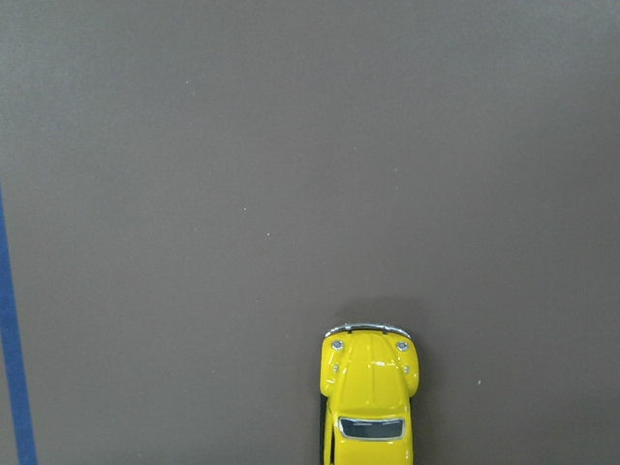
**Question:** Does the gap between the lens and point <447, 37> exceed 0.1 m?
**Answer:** yes

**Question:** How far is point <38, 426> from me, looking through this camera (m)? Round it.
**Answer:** about 0.23 m

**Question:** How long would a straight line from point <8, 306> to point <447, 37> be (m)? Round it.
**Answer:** about 0.26 m

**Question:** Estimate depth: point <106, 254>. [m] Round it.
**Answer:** about 0.23 m

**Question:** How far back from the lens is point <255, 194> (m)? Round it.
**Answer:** about 0.23 m

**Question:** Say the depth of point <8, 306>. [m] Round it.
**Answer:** about 0.23 m

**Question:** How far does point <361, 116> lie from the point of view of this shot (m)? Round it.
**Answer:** about 0.22 m

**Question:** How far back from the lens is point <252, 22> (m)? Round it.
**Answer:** about 0.22 m

